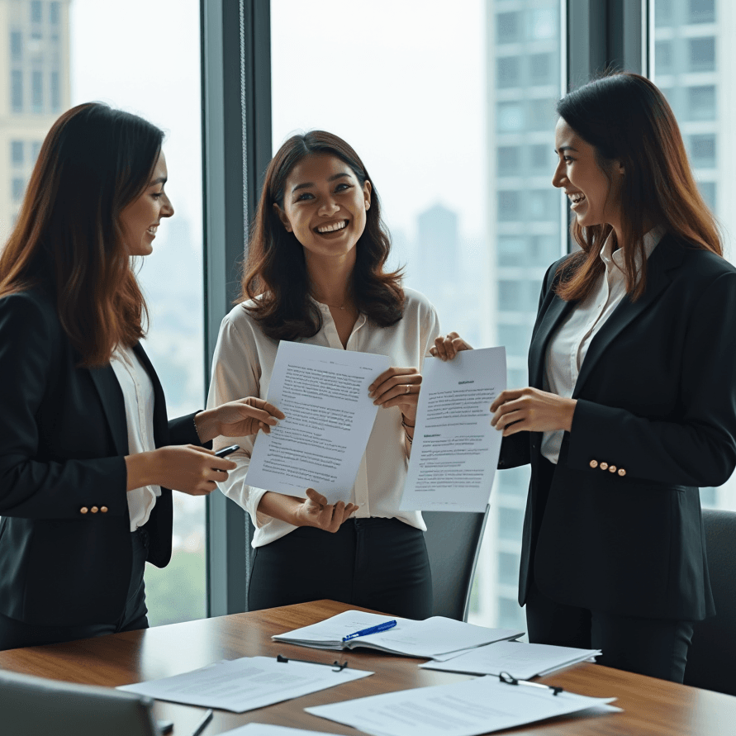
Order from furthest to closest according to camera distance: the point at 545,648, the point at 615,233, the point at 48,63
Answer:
the point at 48,63
the point at 615,233
the point at 545,648

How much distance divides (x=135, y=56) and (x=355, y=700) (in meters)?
2.16

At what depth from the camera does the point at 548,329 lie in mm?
2365

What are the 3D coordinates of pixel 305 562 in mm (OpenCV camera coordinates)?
(-148, 459, 2400)

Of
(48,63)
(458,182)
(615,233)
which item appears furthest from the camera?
(458,182)

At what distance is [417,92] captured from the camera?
12.2ft

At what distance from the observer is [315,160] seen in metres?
2.55

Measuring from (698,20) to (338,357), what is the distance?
2.34 metres

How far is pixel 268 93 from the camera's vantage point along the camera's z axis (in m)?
3.24

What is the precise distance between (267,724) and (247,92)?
221 cm

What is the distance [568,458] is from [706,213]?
2.07 feet

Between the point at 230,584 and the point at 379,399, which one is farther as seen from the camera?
the point at 230,584

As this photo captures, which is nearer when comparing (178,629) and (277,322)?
(178,629)

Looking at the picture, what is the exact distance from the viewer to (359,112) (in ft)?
11.6

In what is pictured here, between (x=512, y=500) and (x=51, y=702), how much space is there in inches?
122

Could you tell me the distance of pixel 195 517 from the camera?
3.27 metres

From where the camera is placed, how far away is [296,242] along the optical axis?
106 inches

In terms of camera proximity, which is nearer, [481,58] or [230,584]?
[230,584]

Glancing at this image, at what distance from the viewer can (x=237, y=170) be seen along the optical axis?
3.22 meters

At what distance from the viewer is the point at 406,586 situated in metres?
2.44

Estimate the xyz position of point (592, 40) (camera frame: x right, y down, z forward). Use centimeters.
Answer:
(86, -126, 391)

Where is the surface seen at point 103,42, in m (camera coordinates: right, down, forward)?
(-0.79, -0.97, 3.00)

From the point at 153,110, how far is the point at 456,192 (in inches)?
50.2
